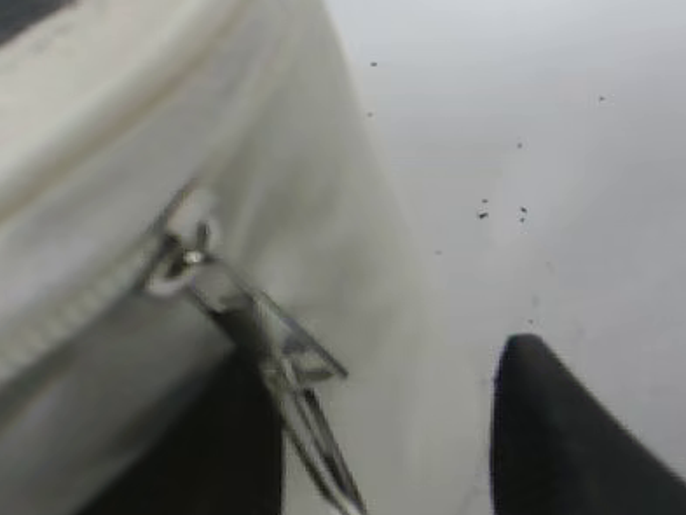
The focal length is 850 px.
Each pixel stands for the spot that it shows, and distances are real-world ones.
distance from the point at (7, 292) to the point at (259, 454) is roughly 4.3cm
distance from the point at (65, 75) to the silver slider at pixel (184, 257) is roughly 2.0cm
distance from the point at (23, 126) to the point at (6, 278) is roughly 1.2cm
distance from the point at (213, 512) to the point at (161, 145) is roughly 3.6cm
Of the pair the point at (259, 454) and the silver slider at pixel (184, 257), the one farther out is the point at (259, 454).
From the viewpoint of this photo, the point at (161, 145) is 7.5cm away.
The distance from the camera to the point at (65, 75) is 7.4cm.
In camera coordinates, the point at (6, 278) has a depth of 7.1cm.
